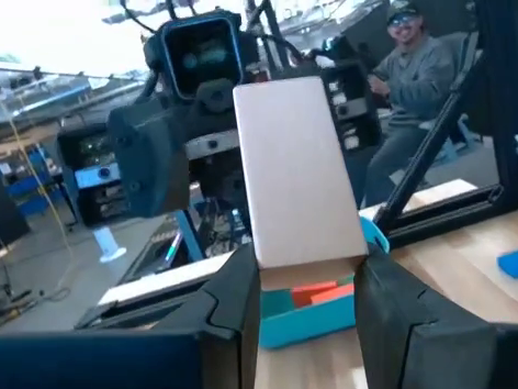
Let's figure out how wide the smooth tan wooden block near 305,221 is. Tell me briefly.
That'd be about 29 millimeters.

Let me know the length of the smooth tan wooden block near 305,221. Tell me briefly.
Approximately 65 millimeters.

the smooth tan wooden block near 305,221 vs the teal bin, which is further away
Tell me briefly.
The teal bin is further away.

